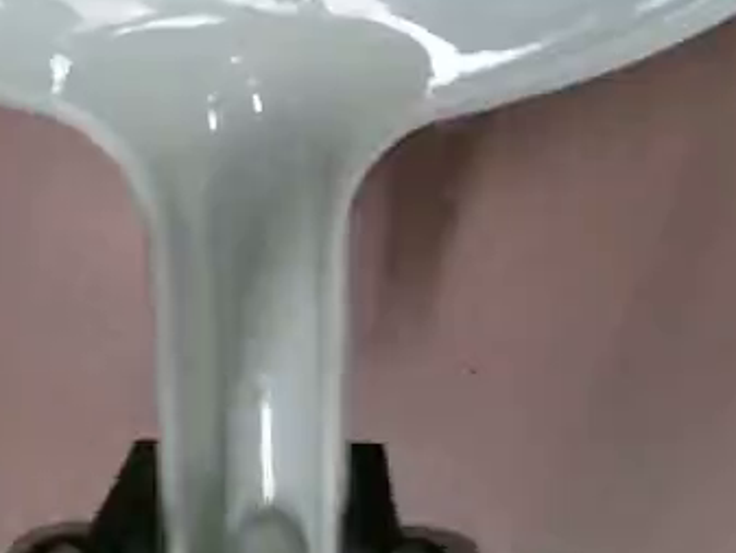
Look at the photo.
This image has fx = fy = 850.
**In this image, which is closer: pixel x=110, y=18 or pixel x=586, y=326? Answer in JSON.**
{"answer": "pixel x=110, y=18"}

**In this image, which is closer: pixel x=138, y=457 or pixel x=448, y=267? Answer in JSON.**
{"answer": "pixel x=138, y=457"}

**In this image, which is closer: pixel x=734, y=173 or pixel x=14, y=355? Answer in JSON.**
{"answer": "pixel x=734, y=173"}

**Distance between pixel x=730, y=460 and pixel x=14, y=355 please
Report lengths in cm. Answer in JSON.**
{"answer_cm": 19.7}

